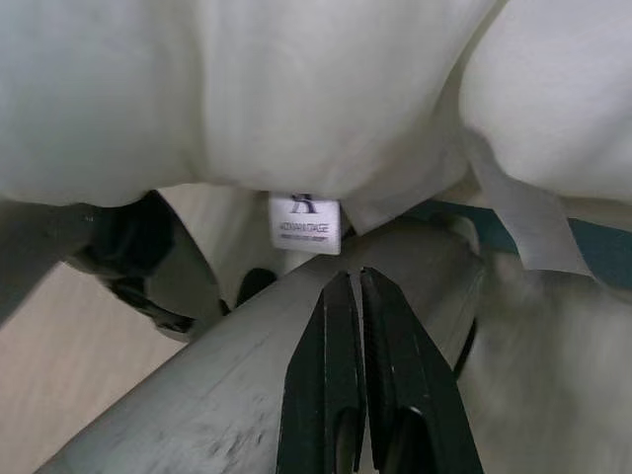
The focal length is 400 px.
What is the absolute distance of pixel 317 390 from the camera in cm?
7.1

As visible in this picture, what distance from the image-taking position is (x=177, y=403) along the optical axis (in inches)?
4.17

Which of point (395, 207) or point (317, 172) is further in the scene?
point (395, 207)

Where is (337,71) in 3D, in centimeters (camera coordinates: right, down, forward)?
(0.6, -3.6, 9.0)

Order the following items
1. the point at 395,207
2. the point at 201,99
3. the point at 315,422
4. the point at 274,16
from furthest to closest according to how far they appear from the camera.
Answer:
the point at 395,207 → the point at 201,99 → the point at 274,16 → the point at 315,422

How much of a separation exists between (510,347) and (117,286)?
1.594ft

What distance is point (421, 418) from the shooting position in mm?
65

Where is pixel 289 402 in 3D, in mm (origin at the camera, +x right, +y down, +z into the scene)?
(-4, 30, 69)

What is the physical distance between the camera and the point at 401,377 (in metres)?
0.070

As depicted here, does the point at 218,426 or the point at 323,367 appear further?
the point at 218,426

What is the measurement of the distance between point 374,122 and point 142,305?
1.182 ft

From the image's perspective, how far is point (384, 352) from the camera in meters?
0.075

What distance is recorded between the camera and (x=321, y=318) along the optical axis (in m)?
0.087

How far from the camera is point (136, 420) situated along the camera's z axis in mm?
103

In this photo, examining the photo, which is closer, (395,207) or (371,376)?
(371,376)

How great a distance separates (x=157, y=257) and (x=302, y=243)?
0.844ft

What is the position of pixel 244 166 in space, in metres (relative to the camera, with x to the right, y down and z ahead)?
(-0.022, -0.021, 0.130)

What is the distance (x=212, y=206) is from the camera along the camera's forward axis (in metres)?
0.695

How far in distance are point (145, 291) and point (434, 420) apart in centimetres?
36.4

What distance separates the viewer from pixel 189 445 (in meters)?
0.096

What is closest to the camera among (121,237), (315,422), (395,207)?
(315,422)
